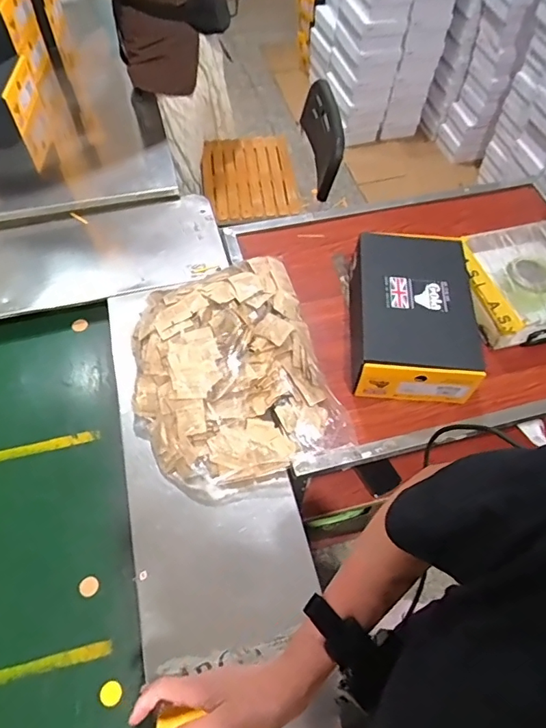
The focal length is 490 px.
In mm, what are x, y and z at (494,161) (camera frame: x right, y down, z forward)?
(911, -835, 2027)

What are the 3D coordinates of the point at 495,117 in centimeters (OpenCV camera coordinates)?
(86.9, -96.2, 192.2)

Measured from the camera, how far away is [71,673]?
71.3 centimetres

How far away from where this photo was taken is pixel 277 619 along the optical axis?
73.3 cm

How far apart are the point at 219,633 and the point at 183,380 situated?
0.390 meters

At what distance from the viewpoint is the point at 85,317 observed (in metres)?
1.081

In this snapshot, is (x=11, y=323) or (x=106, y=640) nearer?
(x=106, y=640)

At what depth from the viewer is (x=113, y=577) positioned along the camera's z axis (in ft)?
2.594

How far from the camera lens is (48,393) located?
3.285ft

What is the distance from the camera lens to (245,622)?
73.3 cm

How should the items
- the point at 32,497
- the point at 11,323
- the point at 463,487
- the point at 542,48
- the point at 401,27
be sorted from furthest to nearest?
the point at 401,27, the point at 542,48, the point at 11,323, the point at 32,497, the point at 463,487

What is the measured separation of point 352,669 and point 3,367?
0.907 m

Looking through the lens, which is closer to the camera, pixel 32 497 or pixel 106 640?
pixel 106 640

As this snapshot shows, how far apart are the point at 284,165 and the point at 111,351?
0.864 meters

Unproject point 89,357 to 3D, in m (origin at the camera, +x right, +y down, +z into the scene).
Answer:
(-0.385, -0.014, 1.034)

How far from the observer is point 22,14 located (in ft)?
4.448

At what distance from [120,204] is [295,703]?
113.7 centimetres

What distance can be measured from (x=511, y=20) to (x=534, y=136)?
38.3 centimetres

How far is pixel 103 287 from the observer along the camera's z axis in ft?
3.635

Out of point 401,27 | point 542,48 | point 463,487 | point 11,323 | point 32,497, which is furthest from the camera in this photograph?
point 401,27

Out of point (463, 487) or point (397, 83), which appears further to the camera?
point (397, 83)

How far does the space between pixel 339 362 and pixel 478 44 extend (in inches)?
64.18

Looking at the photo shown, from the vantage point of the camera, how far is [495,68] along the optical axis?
1803 mm
